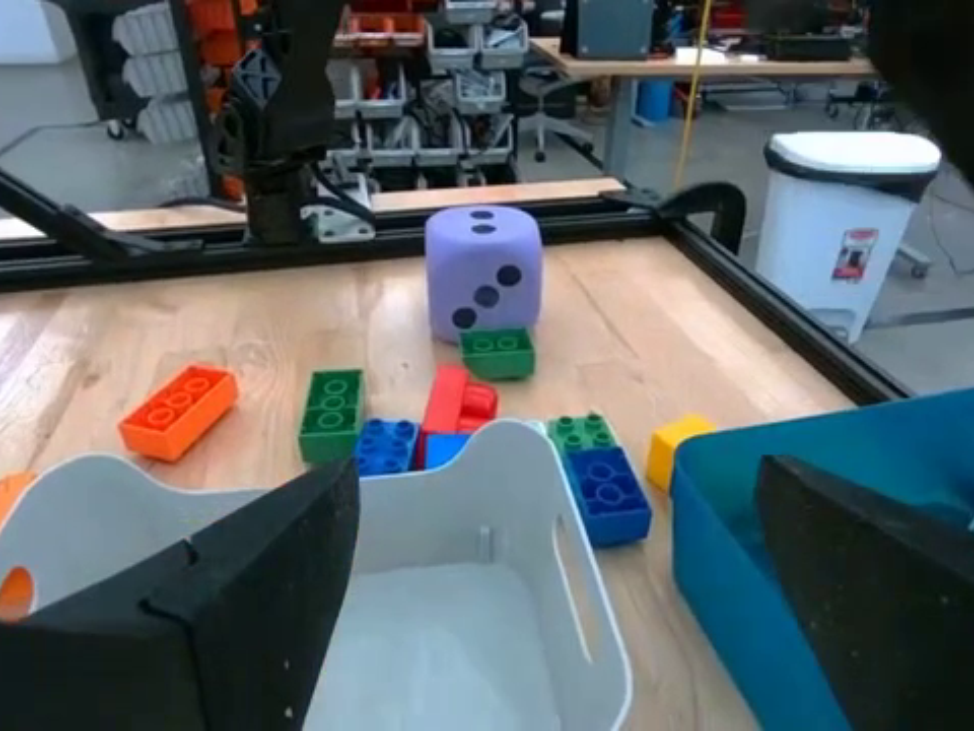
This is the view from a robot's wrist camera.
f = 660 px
The correct sideways move for the gripper to line up with the purple die is to the left.
For the purple die versus the blue brick at (388, 439) in the camera frame, the vertical direction is up.
The green brick at (496, 352) is the target; the vertical direction the purple die needs to travel in the image is down.
Best lateral move for the gripper to line up with the blue brick at (388, 439): left.
